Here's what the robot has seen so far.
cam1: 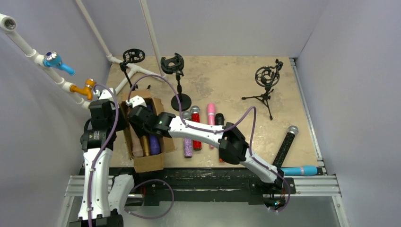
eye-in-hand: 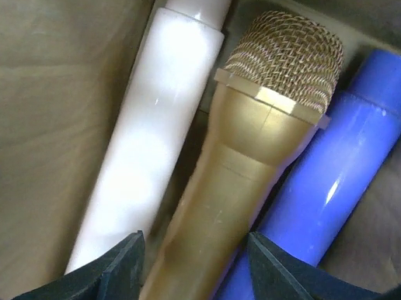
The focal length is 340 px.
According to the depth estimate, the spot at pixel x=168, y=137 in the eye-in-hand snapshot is 0.147 metres from the camera.
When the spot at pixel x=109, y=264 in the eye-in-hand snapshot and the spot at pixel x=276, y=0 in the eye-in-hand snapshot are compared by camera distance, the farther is the spot at pixel x=276, y=0 in the eye-in-hand snapshot.
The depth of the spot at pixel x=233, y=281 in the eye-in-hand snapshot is 0.152 metres.
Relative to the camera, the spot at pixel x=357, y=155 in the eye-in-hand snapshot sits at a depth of 0.139 metres.
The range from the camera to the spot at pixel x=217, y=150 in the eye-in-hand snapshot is 0.136 metres.
